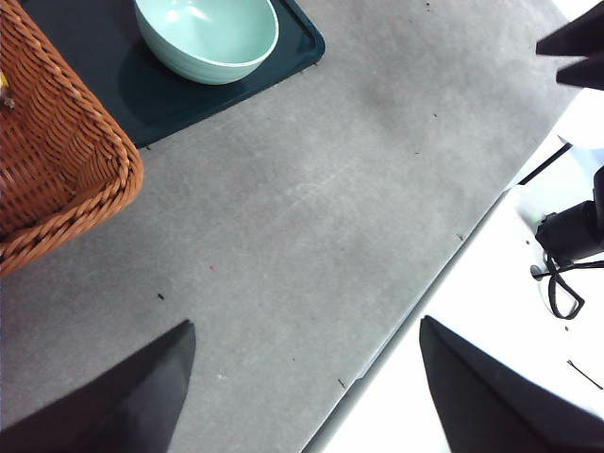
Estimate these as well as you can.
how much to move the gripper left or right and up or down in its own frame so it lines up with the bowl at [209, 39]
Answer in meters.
Left by 0.097 meters, then up by 0.095 meters.
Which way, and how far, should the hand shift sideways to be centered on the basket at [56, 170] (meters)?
Left by 0.178 meters.
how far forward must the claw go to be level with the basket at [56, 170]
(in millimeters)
192 millimeters.
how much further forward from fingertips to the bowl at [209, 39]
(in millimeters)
346 millimeters.
